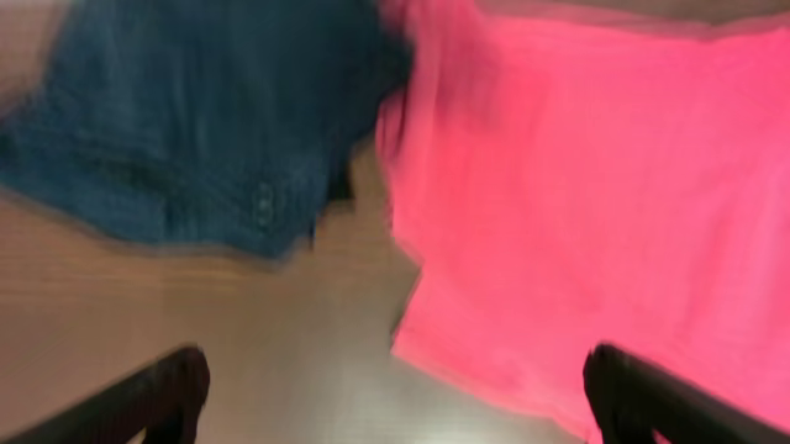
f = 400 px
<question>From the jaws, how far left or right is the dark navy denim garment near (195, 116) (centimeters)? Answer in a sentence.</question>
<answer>The TCP must translate sideways to align with the dark navy denim garment near (195, 116), by 15.7 centimeters left.</answer>
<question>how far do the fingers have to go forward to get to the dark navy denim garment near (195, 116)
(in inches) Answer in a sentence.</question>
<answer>Projected onto the approach axis, the distance from the fingertips to the dark navy denim garment near (195, 116) comes to 9.5 inches.</answer>
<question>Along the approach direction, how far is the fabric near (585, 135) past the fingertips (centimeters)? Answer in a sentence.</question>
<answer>Projected onto the approach axis, the distance from the fingertips to the fabric near (585, 135) comes to 33.0 centimeters.</answer>
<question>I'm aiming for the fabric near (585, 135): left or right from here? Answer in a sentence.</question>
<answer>The fabric near (585, 135) lies to the gripper's right.</answer>
